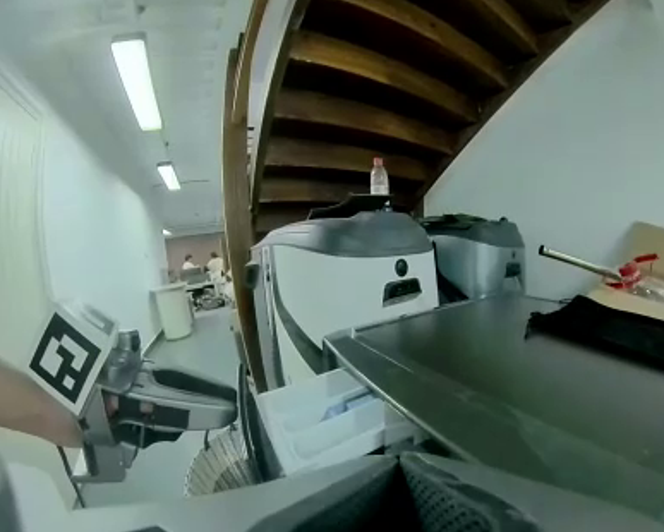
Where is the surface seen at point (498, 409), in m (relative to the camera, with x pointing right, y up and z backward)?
(0.129, -0.111, -0.155)

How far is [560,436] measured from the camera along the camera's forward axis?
10.6cm

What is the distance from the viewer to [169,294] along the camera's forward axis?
149.74 inches

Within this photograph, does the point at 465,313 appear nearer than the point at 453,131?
Yes

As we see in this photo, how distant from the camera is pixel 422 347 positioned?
30.7 centimetres

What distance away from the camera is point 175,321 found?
383.1 centimetres

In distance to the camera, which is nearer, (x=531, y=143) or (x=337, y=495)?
(x=337, y=495)

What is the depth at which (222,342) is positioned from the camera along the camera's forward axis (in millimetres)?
3357

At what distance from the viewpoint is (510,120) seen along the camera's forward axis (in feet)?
4.063

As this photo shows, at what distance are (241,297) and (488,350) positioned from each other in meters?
1.492

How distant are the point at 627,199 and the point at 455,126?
1.082 metres

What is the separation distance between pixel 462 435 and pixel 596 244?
1438mm

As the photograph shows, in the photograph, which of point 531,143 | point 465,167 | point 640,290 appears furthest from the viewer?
point 465,167

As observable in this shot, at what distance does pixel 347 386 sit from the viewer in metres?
0.320

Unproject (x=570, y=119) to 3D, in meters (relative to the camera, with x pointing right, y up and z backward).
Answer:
(1.128, 0.850, -0.940)

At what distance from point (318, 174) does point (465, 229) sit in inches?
37.70

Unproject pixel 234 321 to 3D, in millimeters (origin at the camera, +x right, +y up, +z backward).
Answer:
(-713, -376, -1875)

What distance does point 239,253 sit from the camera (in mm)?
1573

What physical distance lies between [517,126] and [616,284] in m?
1.153

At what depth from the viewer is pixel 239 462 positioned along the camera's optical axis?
2.666 ft

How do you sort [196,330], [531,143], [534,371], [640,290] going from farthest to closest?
[196,330]
[531,143]
[640,290]
[534,371]

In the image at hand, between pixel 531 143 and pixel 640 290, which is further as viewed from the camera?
pixel 531 143

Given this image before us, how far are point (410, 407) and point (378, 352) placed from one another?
12.7cm
